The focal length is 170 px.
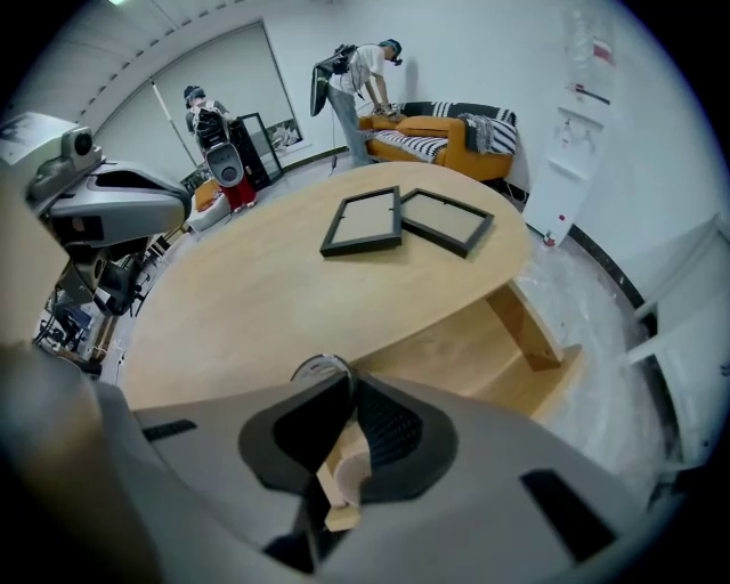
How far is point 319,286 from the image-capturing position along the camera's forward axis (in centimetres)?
21.3

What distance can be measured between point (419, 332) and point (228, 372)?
0.722 feet

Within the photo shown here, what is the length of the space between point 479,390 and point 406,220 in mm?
272

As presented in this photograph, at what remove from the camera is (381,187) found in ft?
1.128

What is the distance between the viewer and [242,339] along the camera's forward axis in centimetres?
19.1

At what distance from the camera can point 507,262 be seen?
0.179 metres

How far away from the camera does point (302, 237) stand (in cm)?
28.5

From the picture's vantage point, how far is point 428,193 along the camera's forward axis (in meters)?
0.276

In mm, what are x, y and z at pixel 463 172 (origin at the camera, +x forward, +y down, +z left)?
(828, -724, -660)

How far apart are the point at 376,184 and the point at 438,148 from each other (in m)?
0.891

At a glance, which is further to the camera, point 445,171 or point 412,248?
point 445,171

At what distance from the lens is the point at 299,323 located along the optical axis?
189 mm

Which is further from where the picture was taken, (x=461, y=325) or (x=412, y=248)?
(x=461, y=325)

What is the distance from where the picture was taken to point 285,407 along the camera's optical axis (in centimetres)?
6.2

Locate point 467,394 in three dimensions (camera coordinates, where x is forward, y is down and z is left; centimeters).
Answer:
(20.0, 14.7, -16.0)

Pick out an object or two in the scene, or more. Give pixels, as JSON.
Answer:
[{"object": "drawer", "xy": [545, 329]}, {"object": "small metal ring", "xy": [311, 362]}]

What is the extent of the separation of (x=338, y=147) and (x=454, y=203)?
3.171 metres

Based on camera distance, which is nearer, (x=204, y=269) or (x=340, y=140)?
(x=204, y=269)
